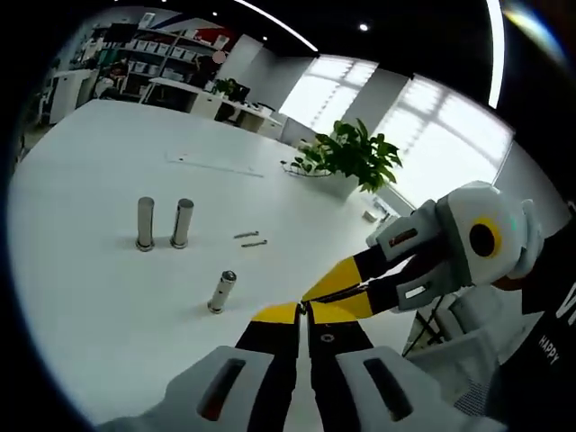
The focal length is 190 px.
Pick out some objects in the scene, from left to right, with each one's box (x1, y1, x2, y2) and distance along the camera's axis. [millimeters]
- metal cylinder: [136, 197, 154, 251]; 168 mm
- white desk: [140, 77, 281, 132]; 3126 mm
- metal cylinder: [170, 199, 194, 249]; 205 mm
- metal cylinder: [208, 270, 237, 314]; 151 mm
- green potted plant: [213, 78, 237, 96]; 2498 mm
- black computer monitor: [229, 84, 250, 103]; 2971 mm
- green potted plant: [281, 119, 401, 199]; 756 mm

